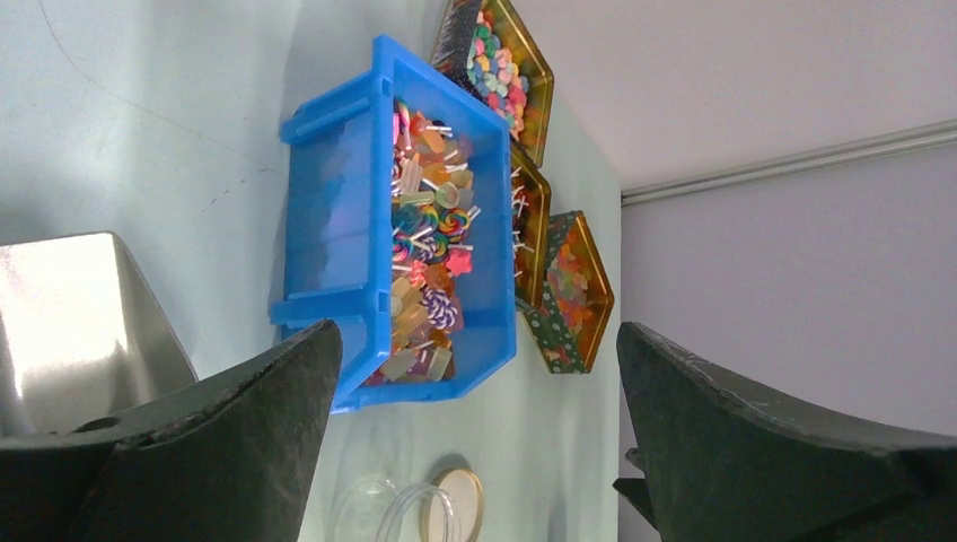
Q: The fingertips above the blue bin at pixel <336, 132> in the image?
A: no
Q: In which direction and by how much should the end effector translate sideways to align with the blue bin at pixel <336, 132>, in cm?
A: 9.6 left
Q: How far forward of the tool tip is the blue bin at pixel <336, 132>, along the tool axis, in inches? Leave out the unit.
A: 8.0
